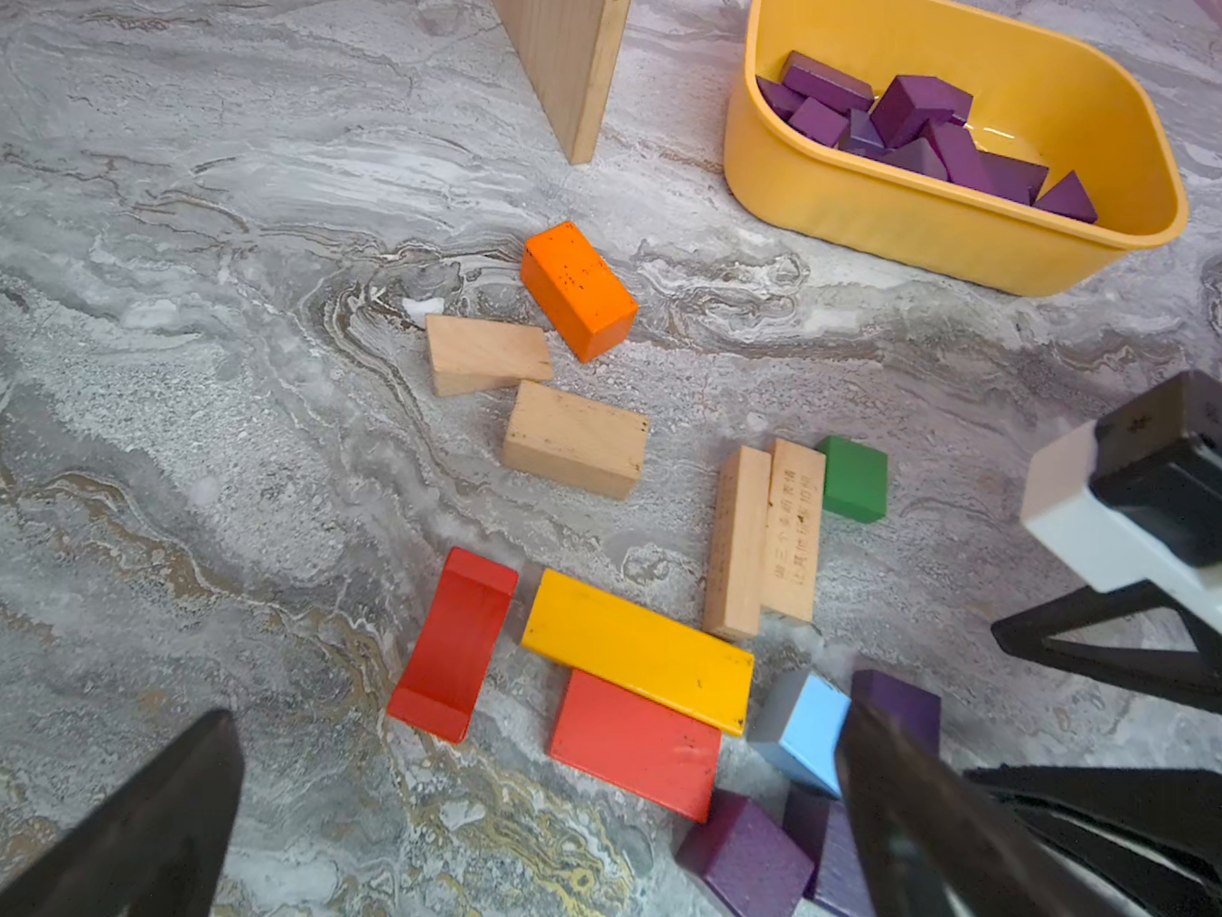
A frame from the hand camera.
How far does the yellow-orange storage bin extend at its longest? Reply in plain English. Along its longest axis, the yellow-orange storage bin measures 0.248 m.
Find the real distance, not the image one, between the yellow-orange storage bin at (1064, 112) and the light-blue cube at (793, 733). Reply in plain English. The real-world distance between the yellow-orange storage bin at (1064, 112) and the light-blue cube at (793, 733) is approximately 0.421 m.
